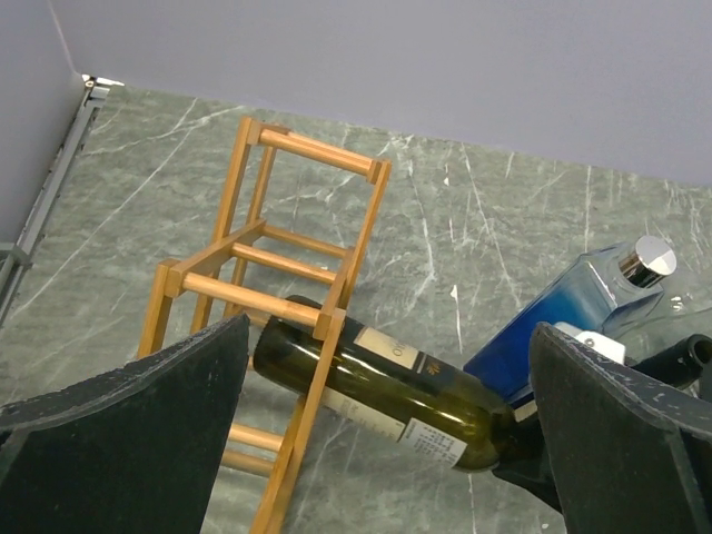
Which image direction, left or right, takes a centred tool toward the light wooden wine rack at (175, 283)? -> Left.
If this photo were printed on thin paper and viewed from the printed side, on which side would the light wooden wine rack at (175, 283) be: right or left? -> Left.
